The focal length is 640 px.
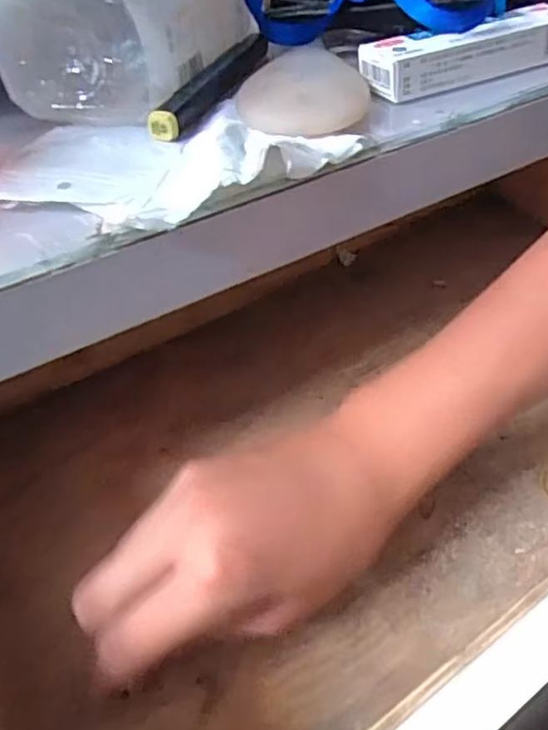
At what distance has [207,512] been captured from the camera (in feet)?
0.813

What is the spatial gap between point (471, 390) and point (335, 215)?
4.01 inches

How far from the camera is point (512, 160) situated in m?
0.336

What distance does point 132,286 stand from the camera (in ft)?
0.860

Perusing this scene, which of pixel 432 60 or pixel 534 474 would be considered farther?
pixel 534 474

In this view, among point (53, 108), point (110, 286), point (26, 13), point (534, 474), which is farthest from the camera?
point (534, 474)

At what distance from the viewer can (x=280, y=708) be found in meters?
0.285

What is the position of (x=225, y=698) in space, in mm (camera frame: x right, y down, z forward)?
(-20, 140, 290)

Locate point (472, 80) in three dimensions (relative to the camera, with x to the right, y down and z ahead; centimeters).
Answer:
(10.4, -15.0, 32.2)

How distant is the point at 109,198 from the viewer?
0.253m

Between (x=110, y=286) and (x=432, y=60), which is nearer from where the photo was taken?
(x=110, y=286)

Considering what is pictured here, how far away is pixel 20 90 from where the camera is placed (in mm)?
313

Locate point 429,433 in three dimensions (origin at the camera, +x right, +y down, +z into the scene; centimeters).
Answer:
(6.3, 2.8, 26.2)

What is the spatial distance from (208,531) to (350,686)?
0.106 meters

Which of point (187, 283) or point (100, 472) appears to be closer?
point (187, 283)

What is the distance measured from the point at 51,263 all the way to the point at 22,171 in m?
0.051

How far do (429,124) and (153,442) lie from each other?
0.758 ft

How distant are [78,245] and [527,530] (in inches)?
10.03

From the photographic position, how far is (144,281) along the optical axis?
10.36 inches

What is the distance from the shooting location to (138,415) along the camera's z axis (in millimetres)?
391

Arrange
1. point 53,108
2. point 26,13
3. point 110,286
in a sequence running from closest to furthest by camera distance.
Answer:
point 110,286
point 26,13
point 53,108

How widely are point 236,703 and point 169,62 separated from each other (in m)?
0.289

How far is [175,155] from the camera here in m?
0.277
